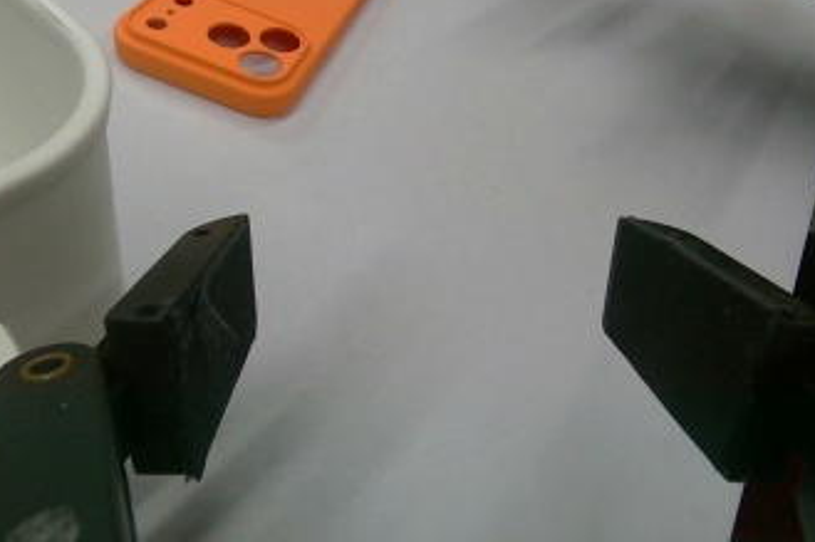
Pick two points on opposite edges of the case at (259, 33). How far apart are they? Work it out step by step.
True size ≈ 9.2 cm
Edge pixels: (115, 33), (340, 33)
Apparent size = 340 − 115 = 225 px
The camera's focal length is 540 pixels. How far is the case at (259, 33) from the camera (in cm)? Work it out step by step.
Depth = focal length × true size ÷ apparent size = 540 × 9.2 ÷ 225 = 22.1 cm
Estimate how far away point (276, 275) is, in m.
0.172
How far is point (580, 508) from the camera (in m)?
0.152
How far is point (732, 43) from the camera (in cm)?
35.5
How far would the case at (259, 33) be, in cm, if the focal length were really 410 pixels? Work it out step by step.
Depth = focal length × true size ÷ apparent size = 410 × 9.2 ÷ 225 = 16.8 cm
